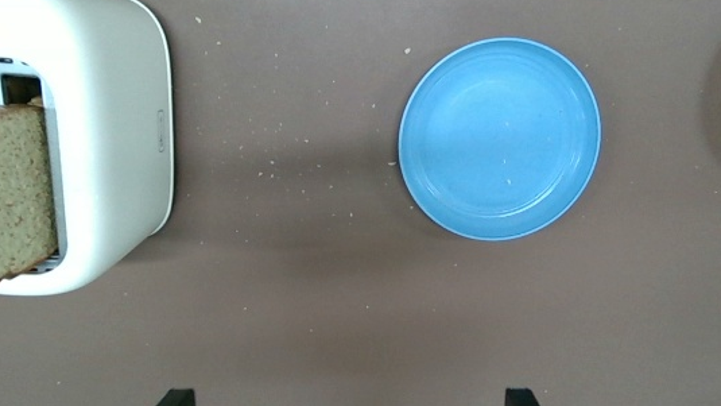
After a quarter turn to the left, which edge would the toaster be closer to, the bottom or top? Bottom
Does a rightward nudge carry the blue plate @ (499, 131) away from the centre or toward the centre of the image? Away from the centre
